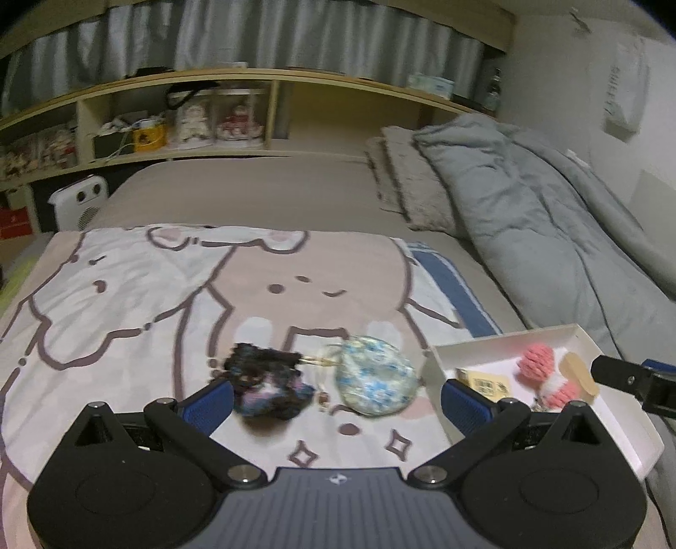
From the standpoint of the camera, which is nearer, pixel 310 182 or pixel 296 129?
pixel 310 182

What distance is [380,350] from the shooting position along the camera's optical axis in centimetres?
35.4

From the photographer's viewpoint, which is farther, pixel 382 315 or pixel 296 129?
pixel 296 129

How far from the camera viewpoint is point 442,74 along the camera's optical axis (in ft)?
3.42

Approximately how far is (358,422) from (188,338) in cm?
21.6

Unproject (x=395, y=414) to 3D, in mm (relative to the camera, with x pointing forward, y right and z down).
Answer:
(322, 62, 114)

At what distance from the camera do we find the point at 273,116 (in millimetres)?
850

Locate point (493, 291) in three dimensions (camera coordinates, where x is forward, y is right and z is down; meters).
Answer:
(0.581, 0.315, -0.035)

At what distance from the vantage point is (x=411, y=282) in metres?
0.49

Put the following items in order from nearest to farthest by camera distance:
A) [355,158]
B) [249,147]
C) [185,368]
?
[185,368] < [249,147] < [355,158]

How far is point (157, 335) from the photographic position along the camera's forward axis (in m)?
0.34

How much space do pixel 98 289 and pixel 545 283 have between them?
740mm

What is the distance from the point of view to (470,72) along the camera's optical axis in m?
1.06

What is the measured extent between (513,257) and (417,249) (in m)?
0.20

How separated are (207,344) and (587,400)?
1.702ft

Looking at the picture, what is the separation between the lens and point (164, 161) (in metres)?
0.86

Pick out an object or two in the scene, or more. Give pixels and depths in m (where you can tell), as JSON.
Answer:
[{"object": "yellow box", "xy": [486, 382], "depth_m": 0.329}, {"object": "cartoon-print blanket", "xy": [127, 304], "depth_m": 0.360}, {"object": "grey duvet", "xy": [549, 203], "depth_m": 0.591}, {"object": "dark tangled charm", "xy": [266, 387], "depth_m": 0.268}, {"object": "round blue-flowered pouch", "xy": [374, 378], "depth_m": 0.324}, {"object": "white tray", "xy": [630, 427]}]

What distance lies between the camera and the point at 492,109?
1061 mm
